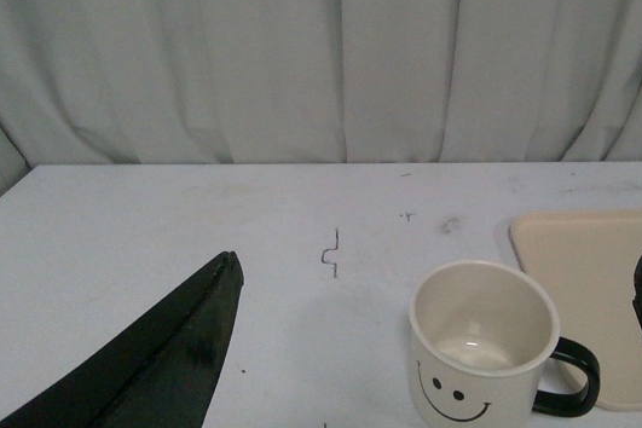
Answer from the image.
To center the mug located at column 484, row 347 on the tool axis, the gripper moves 7.2 centimetres right and 25.7 centimetres down.
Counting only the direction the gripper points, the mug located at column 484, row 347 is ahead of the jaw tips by 17.9 centimetres.
